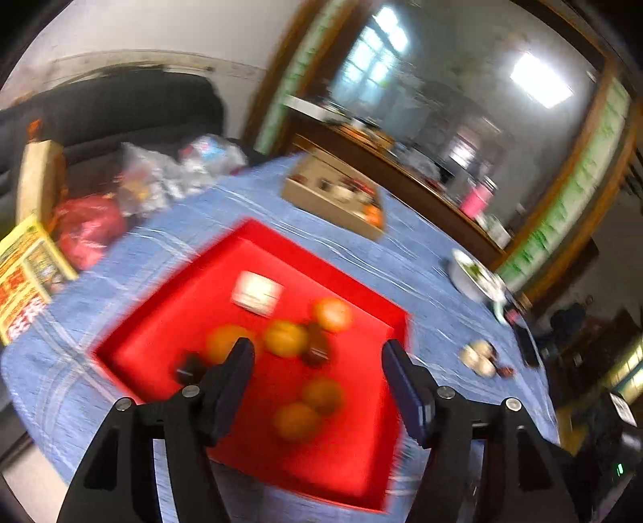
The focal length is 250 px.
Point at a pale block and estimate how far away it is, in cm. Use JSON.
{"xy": [257, 295], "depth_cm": 20.8}
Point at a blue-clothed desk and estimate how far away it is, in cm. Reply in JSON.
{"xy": [425, 265], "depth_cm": 49.5}
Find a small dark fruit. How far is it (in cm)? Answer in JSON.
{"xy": [188, 368], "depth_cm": 14.1}
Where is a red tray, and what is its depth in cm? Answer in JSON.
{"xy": [193, 290], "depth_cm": 20.8}
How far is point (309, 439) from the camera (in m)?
0.15
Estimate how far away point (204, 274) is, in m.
0.23
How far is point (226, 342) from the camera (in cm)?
16.2
